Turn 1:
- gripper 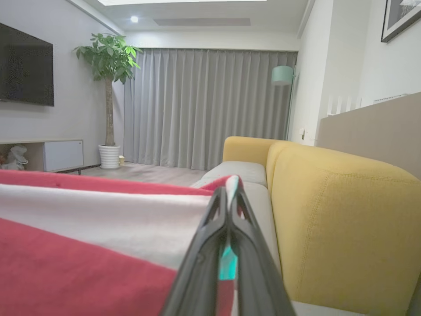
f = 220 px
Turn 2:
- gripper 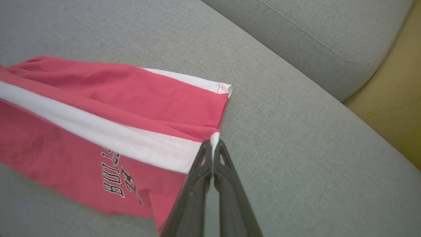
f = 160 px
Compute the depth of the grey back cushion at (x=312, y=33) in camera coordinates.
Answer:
roughly 0.33 m
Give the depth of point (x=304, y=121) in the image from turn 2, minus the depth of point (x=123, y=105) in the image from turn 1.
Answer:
-3.94 m
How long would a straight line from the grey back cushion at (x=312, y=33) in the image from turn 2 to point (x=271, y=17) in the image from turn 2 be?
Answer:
roughly 0.09 m
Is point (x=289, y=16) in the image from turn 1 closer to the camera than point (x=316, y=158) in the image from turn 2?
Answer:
no
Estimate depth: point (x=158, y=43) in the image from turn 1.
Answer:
roughly 3.95 m
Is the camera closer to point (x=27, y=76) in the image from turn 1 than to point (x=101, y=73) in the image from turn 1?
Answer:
yes
